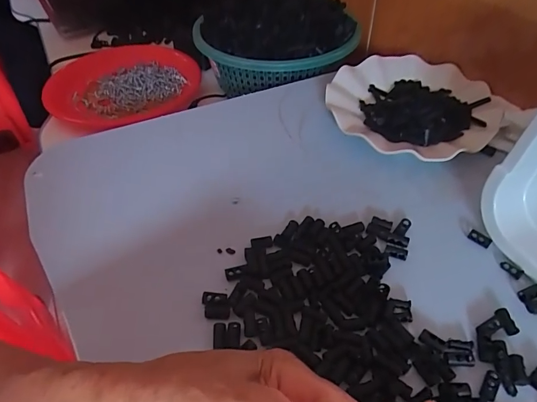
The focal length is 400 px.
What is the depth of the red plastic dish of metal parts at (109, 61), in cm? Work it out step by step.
Endpoints: (42, 104), (197, 64)
Physical size ≈ 25.6 cm
Apparent size = √((197 − 42)² + (104 − 64)²) = 160 px
Depth = focal length × physical size ÷ apparent size = 400 × 25.6 ÷ 160 = 64.0 cm
